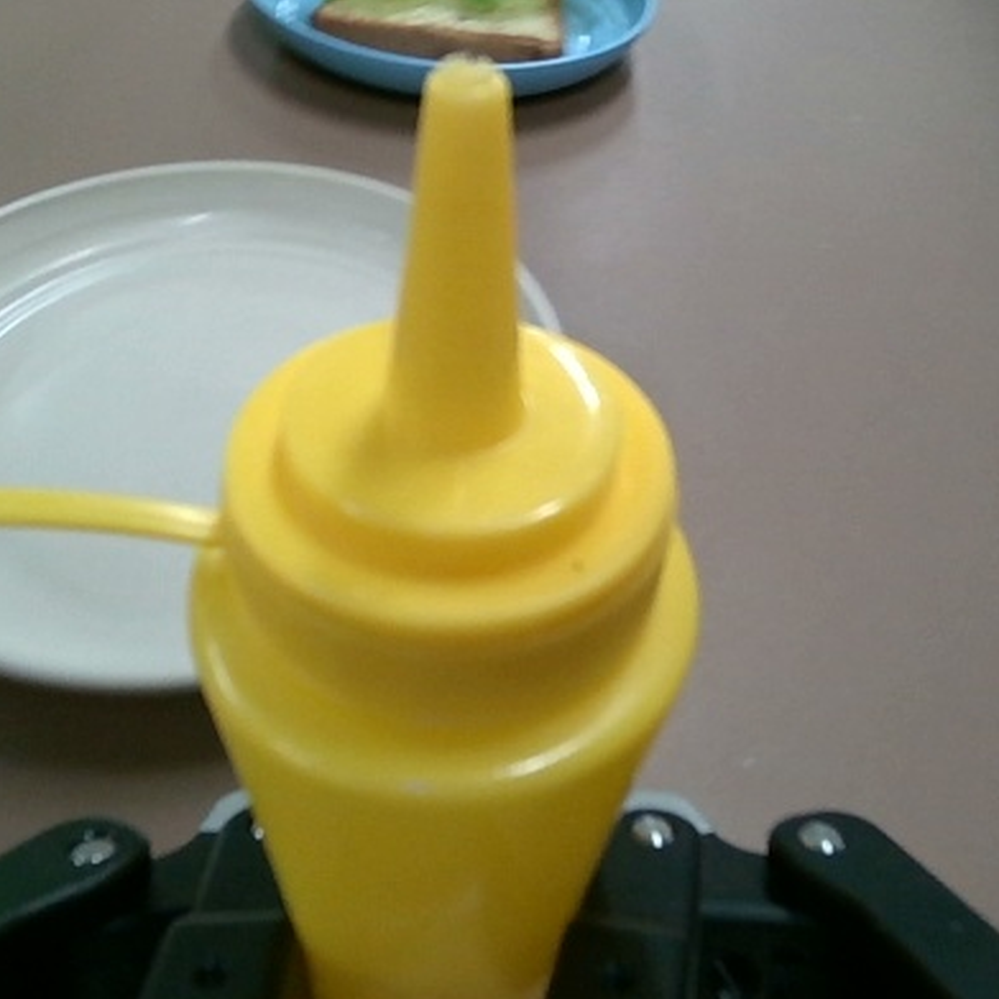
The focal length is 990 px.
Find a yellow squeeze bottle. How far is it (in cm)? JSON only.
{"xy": [448, 606], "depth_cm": 7.2}
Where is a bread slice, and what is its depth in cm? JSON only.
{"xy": [379, 19], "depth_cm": 44.3}
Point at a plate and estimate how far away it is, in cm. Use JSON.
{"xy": [77, 341], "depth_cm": 29.9}
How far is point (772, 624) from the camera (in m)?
0.260
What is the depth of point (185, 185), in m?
0.334
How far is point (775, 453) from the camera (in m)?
0.305
